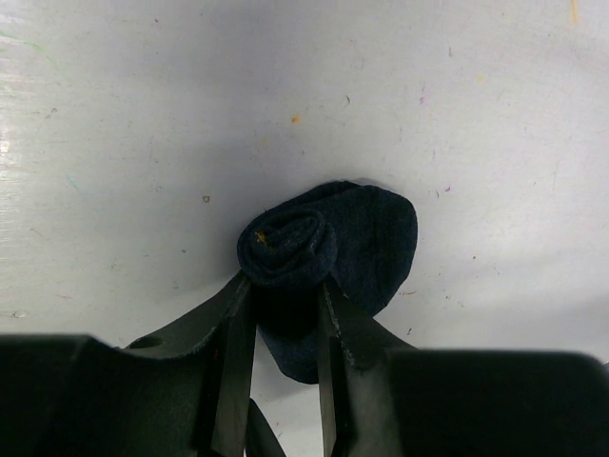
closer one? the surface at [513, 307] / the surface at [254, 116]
The surface at [254, 116].
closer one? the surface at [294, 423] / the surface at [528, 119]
The surface at [528, 119].
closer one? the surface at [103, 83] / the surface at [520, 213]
The surface at [103, 83].
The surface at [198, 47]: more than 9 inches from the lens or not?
No.
